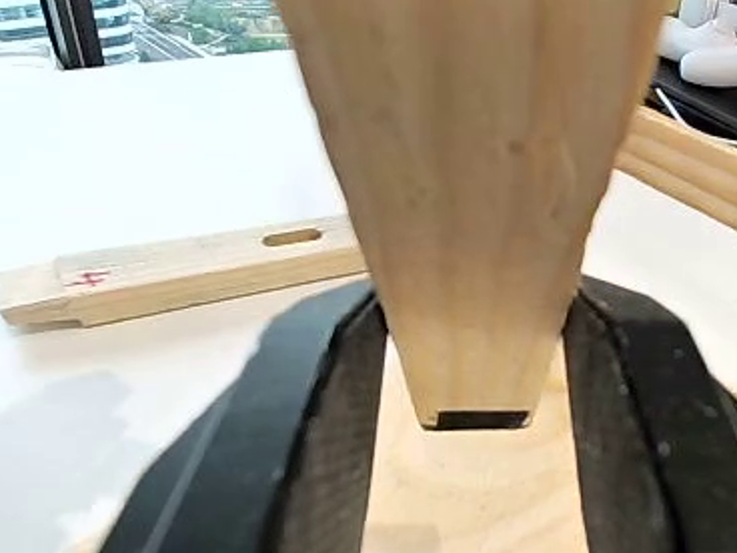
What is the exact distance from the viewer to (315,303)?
91mm

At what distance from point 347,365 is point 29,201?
0.374 meters

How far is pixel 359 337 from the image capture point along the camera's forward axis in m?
0.086

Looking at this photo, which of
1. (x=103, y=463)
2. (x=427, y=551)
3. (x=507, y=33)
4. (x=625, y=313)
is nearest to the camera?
(x=507, y=33)

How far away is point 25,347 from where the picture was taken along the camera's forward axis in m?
0.306

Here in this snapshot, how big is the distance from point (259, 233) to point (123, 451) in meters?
0.125

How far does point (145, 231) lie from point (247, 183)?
7.4 cm

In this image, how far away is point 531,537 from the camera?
0.207 meters

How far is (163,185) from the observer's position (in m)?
0.416

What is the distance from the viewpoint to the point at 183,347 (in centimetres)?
30.7

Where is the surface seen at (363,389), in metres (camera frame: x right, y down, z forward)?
(0.000, 0.016, 0.088)

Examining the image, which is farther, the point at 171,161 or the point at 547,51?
the point at 171,161

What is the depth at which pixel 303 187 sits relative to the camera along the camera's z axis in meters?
0.421

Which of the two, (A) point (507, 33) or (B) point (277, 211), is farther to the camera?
(B) point (277, 211)

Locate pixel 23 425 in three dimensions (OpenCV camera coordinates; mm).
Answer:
(-135, 59, 274)

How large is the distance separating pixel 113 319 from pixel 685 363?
0.296m

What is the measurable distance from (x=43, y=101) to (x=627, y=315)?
20.20 inches

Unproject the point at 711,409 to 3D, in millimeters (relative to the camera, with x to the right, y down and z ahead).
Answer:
(37, 15, 61)

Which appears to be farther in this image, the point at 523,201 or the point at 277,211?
the point at 277,211

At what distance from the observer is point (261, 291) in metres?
0.336

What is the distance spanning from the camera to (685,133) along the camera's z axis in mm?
208

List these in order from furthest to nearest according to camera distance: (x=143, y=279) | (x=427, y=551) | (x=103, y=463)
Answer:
(x=143, y=279), (x=103, y=463), (x=427, y=551)

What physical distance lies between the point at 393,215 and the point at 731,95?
2.067ft
